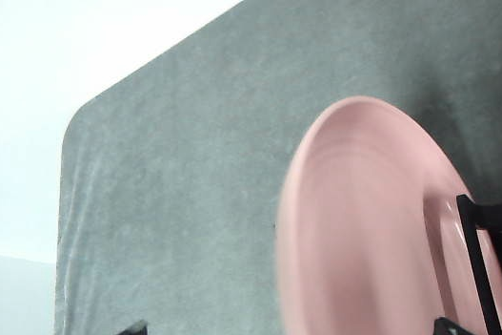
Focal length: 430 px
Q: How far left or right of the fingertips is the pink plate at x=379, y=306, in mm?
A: Right: 44 millimetres
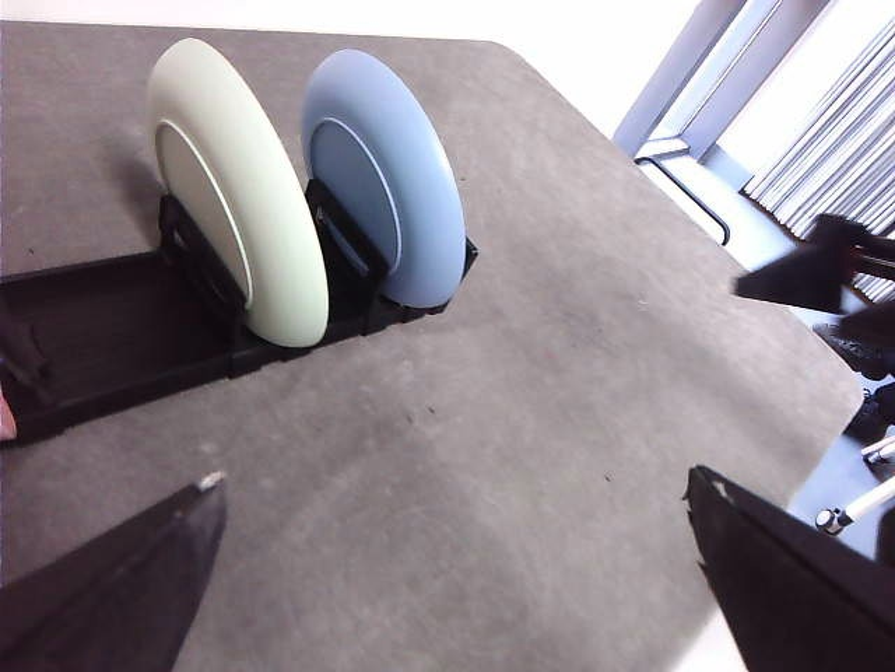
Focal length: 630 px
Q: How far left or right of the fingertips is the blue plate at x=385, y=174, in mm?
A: Left: 48 millimetres
